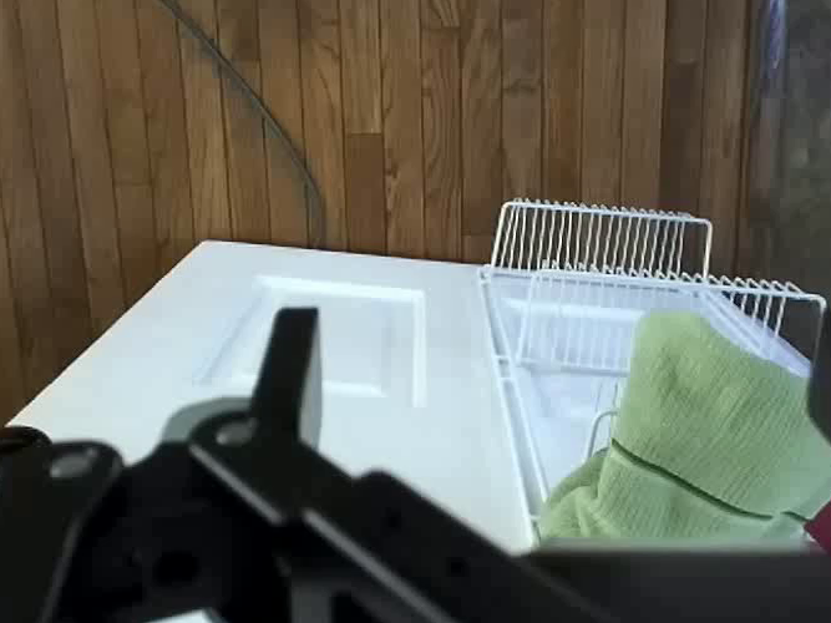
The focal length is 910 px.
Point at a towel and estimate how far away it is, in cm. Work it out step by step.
Pixel: (715, 472)
Edge pixels: (615, 423), (804, 522)
Span in the image = sqrt((804 - 615)**2 + (522 - 423)**2) = 213 px
Physical span ~ 12.4 cm
Distance from the camera = focal length * physical span / span in the image = 910 * 12.4 / 213 = 53.0 cm
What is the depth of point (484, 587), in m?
0.082
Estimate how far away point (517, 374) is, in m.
0.887
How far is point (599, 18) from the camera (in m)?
1.240
